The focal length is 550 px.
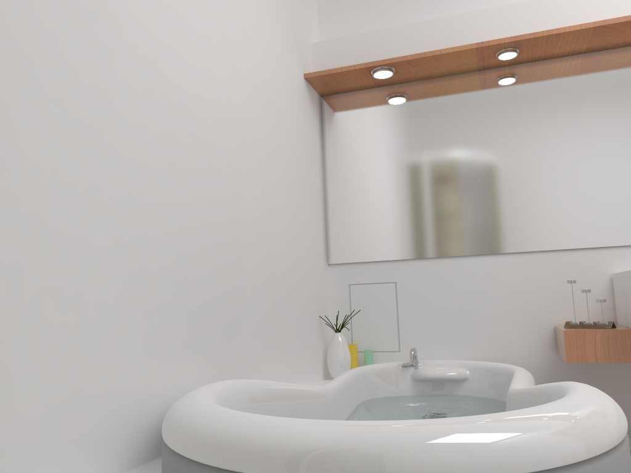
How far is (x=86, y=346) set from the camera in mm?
1131

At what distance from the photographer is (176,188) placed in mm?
1498

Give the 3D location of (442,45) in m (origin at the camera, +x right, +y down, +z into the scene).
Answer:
(0.59, -0.90, 2.57)

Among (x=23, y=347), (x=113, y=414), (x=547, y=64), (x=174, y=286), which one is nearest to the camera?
(x=23, y=347)

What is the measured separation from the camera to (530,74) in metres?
2.55

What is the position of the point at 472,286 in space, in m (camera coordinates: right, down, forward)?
(0.73, 0.23, 2.54)

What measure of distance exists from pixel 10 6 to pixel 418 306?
6.77 feet

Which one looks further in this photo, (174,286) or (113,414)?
(174,286)

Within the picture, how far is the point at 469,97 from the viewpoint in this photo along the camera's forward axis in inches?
104

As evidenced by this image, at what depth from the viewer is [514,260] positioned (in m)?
2.50

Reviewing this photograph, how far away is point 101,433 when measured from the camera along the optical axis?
1.15 meters

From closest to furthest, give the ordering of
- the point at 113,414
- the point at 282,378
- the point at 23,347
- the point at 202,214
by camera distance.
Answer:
1. the point at 23,347
2. the point at 113,414
3. the point at 202,214
4. the point at 282,378

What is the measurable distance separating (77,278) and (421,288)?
1804mm

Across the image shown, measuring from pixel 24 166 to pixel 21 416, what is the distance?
451 mm

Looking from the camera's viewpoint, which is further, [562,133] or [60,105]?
[562,133]

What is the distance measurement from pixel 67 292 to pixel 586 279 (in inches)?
83.8

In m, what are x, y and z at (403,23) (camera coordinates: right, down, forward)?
(0.45, -1.09, 2.78)

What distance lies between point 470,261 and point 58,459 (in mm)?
1969

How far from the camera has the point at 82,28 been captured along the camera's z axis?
47.0 inches

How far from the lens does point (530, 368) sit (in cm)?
243

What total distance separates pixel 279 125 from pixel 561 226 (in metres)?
1.32

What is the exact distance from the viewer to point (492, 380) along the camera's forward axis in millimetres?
2265
